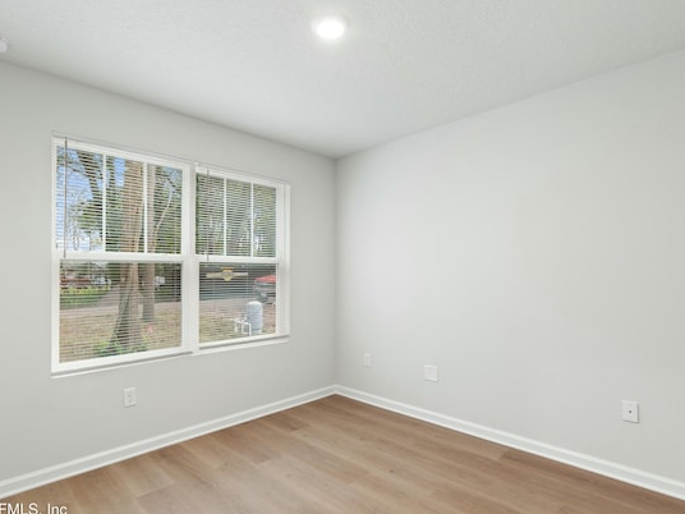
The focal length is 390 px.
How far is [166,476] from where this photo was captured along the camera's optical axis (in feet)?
7.95

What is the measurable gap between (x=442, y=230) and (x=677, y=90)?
5.55 feet

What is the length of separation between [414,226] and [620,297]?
1634mm

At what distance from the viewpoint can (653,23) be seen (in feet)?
6.74

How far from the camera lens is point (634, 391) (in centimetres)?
241

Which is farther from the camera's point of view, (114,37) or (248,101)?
(248,101)

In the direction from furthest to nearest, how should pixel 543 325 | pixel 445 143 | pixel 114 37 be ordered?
1. pixel 445 143
2. pixel 543 325
3. pixel 114 37

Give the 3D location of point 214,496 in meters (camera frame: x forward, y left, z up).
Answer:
(2.21, 0.75, -1.39)

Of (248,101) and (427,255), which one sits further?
(427,255)

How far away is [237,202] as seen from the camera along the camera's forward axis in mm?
3481

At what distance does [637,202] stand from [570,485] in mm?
1768

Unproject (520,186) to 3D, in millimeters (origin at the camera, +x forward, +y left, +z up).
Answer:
(2921, -1328, 529)

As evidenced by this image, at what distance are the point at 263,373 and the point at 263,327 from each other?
42 cm

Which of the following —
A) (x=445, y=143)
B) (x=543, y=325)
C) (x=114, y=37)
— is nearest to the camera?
(x=114, y=37)

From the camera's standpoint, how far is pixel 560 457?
104 inches

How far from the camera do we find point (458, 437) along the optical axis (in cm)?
304

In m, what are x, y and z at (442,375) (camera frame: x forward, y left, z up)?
(3.31, -0.85, -1.01)

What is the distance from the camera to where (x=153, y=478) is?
2390 mm

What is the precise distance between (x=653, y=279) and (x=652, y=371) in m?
0.55

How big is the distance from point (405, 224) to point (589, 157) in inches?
59.6

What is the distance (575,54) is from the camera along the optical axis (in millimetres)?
2328

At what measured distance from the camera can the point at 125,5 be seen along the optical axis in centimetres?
184
